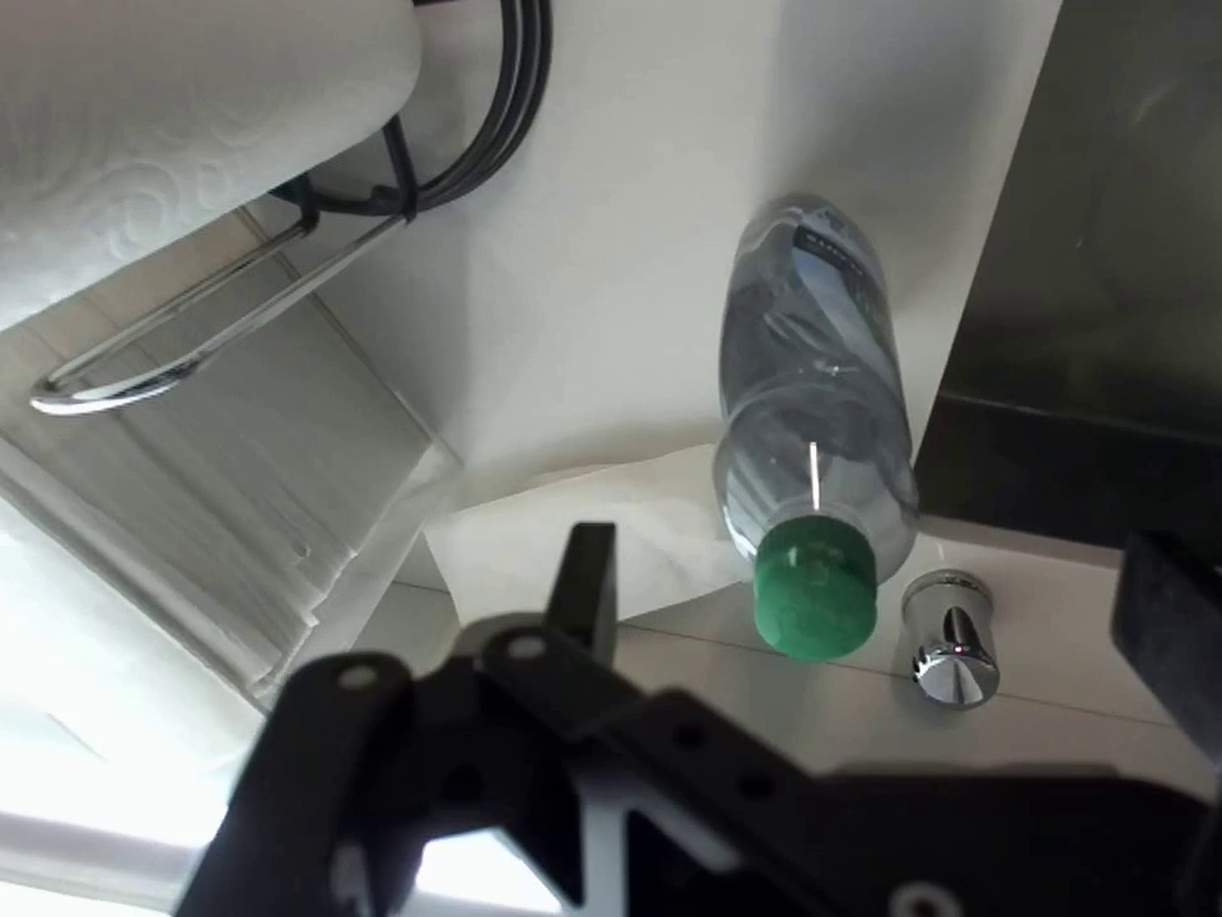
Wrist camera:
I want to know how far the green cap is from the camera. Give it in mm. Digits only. 210
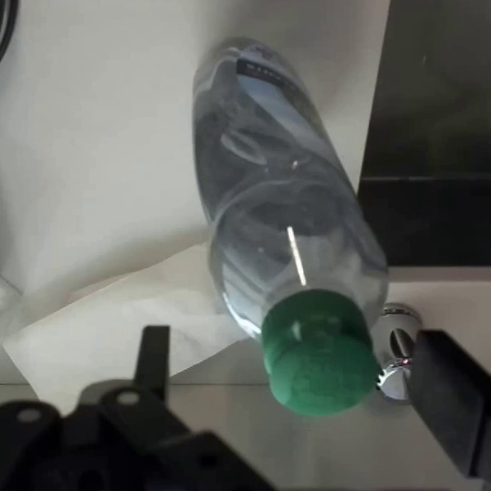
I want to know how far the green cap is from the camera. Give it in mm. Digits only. 149
